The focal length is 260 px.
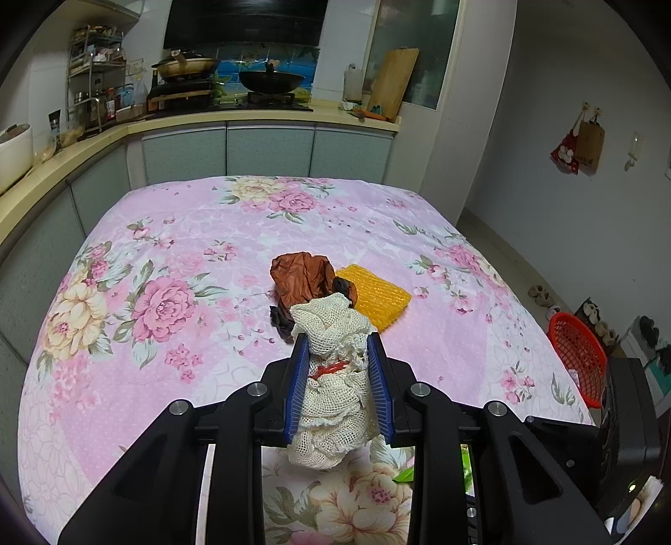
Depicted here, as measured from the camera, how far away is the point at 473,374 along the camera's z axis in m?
0.218

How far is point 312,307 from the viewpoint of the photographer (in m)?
0.129

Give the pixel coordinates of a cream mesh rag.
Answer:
[334,390]

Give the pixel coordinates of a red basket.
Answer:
[577, 356]

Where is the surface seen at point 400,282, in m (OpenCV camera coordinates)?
(0.079, 0.005, 0.307)

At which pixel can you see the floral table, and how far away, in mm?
(168, 252), 272 mm

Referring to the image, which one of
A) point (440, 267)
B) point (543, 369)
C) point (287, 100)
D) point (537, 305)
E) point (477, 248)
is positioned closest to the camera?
point (543, 369)

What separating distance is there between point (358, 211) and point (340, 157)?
30.24 inches

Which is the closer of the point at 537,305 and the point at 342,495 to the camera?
the point at 342,495

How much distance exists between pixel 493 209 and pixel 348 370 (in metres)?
2.501

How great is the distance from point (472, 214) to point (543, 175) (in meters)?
0.897

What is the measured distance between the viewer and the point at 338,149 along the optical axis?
1034mm

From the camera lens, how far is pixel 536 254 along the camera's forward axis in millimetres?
1652

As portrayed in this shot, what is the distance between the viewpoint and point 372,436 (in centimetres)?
10.1

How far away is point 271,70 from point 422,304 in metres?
1.059

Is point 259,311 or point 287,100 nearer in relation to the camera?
point 259,311

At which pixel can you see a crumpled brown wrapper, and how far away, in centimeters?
(304, 281), 22.1 centimeters

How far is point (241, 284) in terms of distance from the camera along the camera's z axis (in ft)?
0.857

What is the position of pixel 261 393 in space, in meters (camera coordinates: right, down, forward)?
(-0.024, 0.036, 0.075)

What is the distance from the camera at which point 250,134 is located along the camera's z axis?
0.870 meters

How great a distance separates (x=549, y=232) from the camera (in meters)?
1.504
